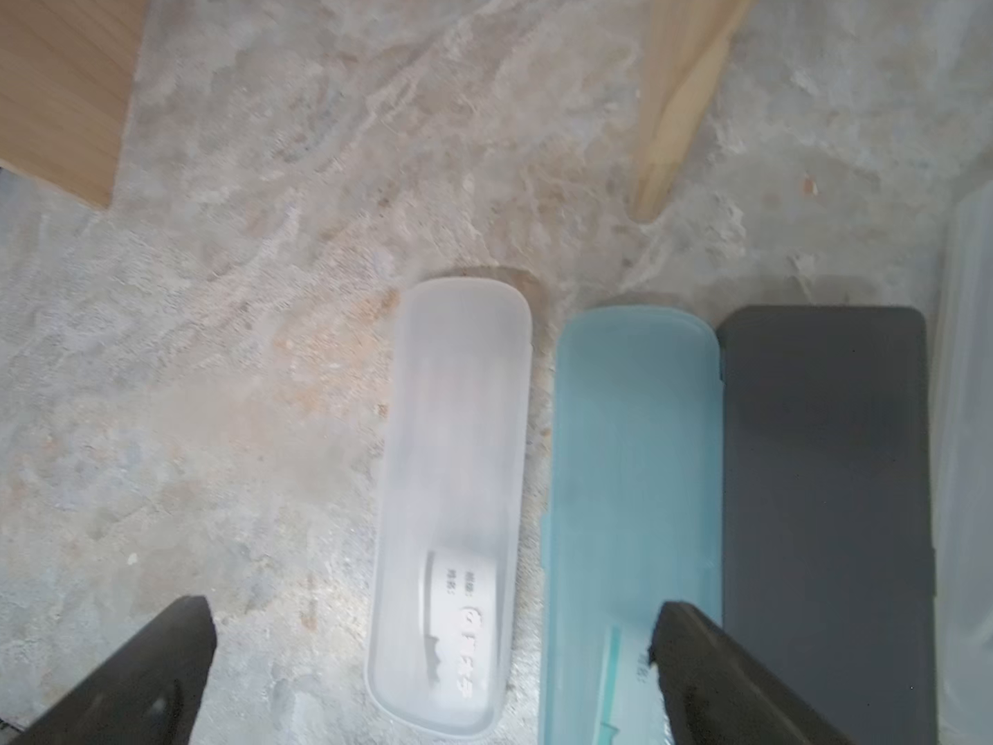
1. How far from the camera would you say the black case at (826, 463) is? I need it in centimeters.
19.5
2. How far across, left or right, is the black case at (826, 463) from the jaws? I need it in centimeters. Use signs: + is right.
16.6
